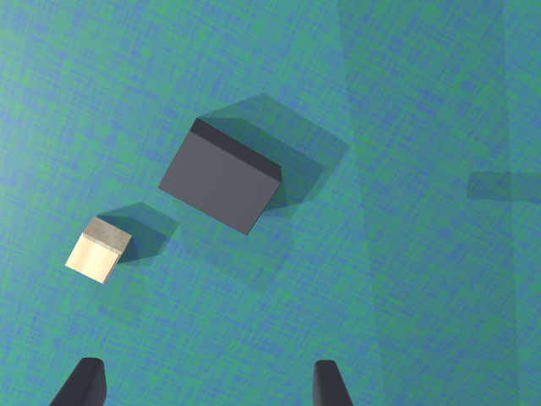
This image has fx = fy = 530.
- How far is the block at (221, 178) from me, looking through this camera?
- 0.219 meters
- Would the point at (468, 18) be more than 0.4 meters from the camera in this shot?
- no
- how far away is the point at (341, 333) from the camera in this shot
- 0.278 meters
